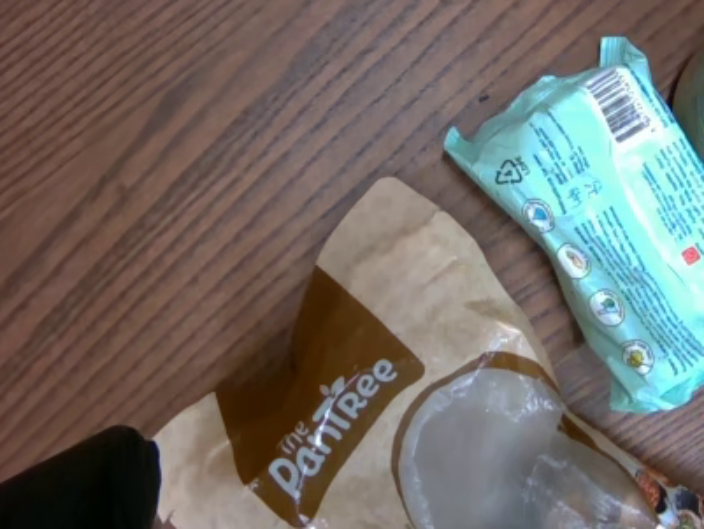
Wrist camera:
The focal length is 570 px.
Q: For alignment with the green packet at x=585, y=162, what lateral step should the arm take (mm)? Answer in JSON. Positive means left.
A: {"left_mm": -56}
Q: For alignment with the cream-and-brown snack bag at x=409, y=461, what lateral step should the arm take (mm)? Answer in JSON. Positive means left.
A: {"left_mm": 5}
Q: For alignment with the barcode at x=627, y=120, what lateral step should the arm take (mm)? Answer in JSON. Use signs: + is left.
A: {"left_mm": -72}
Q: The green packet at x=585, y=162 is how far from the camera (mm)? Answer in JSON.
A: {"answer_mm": 198}
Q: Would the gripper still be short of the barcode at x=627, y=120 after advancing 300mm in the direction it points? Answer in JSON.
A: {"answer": false}
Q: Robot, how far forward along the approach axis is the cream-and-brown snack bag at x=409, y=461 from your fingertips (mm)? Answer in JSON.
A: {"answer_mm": 85}
